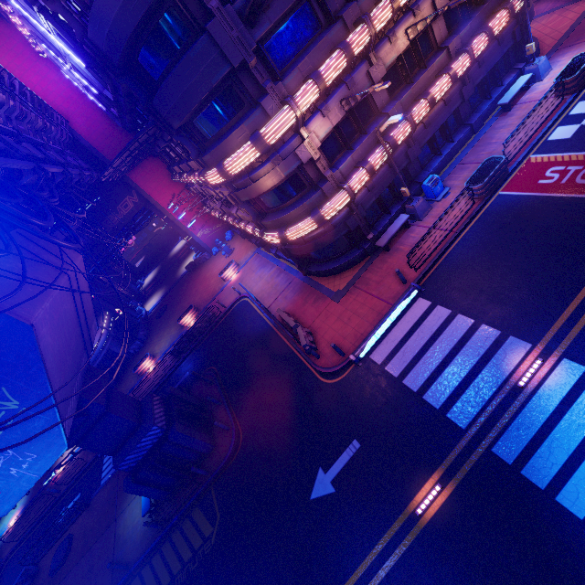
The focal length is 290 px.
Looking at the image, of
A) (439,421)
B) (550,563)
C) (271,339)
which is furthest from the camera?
(271,339)

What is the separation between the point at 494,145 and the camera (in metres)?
17.0

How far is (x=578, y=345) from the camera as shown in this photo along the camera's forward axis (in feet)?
30.7

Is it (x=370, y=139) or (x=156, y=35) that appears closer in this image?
(x=156, y=35)

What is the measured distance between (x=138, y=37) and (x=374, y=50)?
34.4 feet

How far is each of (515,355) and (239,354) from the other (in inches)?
625

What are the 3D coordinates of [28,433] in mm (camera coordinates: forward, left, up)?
(9898, 8924, -4779)

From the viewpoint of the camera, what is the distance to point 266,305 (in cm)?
2214

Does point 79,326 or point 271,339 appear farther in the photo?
point 271,339

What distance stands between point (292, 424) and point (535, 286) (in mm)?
11968

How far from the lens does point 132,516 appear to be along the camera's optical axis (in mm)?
17469

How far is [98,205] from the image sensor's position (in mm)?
32344

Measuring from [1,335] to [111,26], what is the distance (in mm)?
11610

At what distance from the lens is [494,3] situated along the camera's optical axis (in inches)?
639

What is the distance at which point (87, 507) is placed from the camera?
21.0 m

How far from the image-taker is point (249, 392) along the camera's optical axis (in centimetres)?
1783

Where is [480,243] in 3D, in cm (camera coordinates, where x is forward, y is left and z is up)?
(1388, -891, 232)

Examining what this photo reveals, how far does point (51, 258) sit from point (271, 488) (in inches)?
588

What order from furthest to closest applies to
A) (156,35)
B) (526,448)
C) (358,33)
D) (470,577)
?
(358,33)
(156,35)
(526,448)
(470,577)

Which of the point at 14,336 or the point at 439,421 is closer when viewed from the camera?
the point at 14,336

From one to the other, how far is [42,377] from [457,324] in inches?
605

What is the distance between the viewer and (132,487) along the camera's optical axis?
15.0 metres

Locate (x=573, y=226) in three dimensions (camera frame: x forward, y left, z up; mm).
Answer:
(11656, -11201, 2641)
